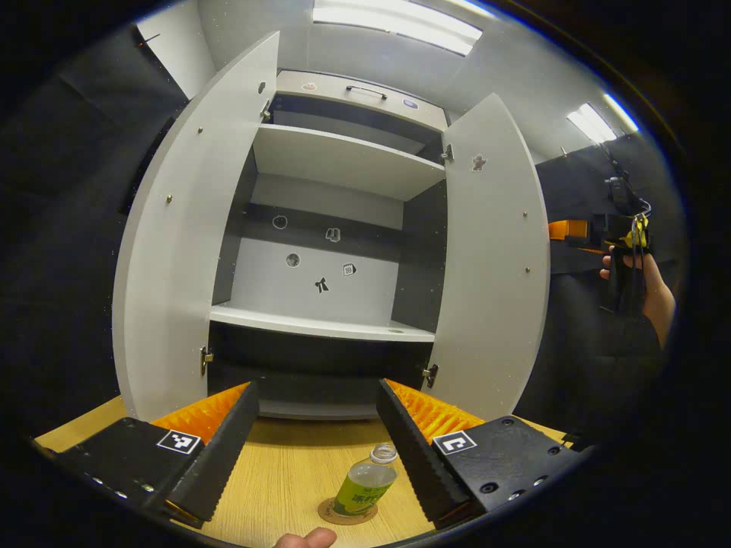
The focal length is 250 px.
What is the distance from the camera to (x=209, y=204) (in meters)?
0.257

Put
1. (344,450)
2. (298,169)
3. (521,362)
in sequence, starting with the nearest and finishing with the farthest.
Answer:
(521,362) < (344,450) < (298,169)

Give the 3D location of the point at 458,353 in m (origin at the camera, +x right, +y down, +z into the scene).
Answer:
(0.179, 0.164, 0.416)

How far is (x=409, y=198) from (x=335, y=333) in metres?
0.531

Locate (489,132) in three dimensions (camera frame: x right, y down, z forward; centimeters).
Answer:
(27.1, -32.6, 37.4)

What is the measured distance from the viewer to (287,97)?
17.01 inches

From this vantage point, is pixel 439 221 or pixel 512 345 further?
pixel 439 221

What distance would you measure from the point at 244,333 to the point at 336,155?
56.7 centimetres

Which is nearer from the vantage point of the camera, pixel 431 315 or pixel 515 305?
pixel 515 305

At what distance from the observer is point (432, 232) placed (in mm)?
591

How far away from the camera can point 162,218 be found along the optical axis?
0.491ft

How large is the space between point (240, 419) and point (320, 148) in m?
0.568

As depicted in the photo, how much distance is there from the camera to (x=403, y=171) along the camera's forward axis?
1.868ft

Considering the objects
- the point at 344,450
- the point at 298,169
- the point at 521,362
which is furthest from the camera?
the point at 298,169

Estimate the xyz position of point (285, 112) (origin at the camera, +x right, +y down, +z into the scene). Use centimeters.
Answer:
(-18.8, -49.6, 49.7)

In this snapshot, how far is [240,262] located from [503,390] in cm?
67.3

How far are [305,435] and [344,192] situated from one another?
76.4cm

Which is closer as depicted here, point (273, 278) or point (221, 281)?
point (221, 281)

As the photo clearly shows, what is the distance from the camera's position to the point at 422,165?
0.526 meters

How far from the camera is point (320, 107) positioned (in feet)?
1.599

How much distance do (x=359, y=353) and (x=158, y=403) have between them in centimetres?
59.4

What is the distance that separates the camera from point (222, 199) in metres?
0.305

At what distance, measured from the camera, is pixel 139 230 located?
0.118 m
